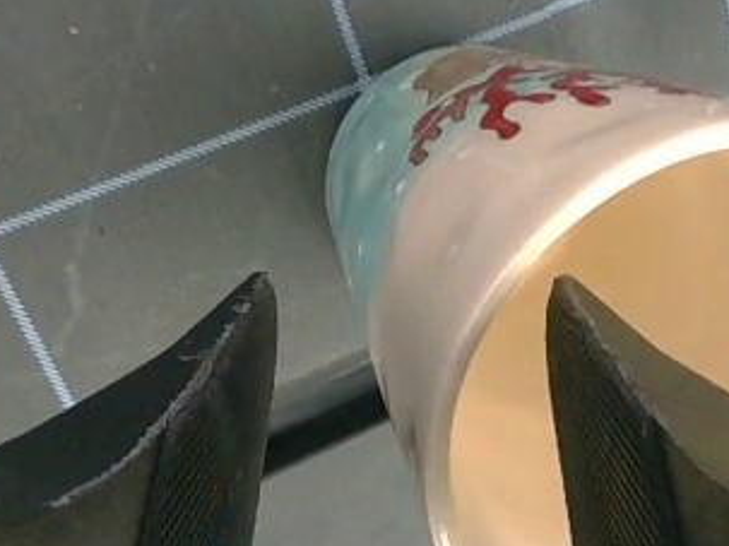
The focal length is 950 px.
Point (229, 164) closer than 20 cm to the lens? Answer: No.
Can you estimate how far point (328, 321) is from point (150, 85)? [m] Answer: 0.080 m.
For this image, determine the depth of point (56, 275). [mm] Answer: 247 mm.
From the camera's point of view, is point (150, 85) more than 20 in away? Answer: No.
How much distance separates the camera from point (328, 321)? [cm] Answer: 26.7 cm.
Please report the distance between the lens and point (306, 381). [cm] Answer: 27.3 cm.
